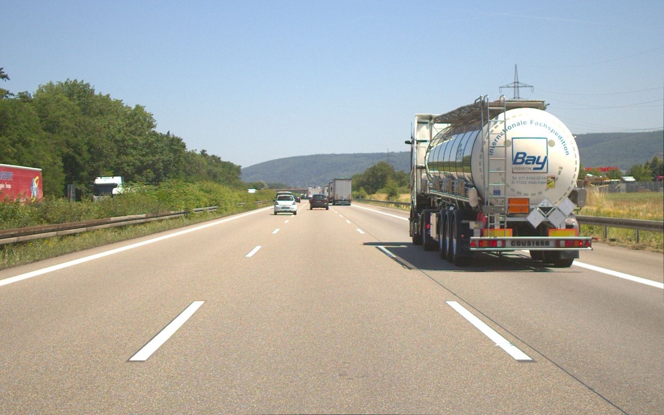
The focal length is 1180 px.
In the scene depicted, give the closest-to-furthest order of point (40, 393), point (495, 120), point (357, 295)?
point (40, 393)
point (357, 295)
point (495, 120)

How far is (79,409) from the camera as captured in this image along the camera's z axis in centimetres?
844

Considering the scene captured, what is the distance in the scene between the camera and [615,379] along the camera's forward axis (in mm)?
9845

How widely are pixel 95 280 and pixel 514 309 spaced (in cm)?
802

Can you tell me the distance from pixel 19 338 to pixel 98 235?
21444mm

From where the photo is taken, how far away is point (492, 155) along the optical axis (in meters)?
22.5

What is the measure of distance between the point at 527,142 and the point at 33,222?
12.1 m

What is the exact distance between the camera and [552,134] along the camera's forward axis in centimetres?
2215

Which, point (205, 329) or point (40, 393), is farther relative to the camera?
point (205, 329)

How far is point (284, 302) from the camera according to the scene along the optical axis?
1676cm

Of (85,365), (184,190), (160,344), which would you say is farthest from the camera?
(184,190)

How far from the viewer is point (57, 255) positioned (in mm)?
27426

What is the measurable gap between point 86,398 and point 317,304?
24.9ft

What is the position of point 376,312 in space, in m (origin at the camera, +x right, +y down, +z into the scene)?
(0.61, 1.41, 15.45)

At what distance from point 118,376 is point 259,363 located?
1.31 meters

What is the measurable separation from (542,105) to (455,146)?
615 cm

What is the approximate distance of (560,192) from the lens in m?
22.3

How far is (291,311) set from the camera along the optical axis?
15442mm

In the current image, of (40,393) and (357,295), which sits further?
(357,295)

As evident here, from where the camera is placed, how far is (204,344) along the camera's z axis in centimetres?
1203

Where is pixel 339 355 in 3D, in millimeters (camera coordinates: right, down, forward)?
(87, 1424, 11172)

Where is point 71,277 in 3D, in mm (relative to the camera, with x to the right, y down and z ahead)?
(-4642, 1317, 21265)

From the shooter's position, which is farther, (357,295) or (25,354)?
(357,295)
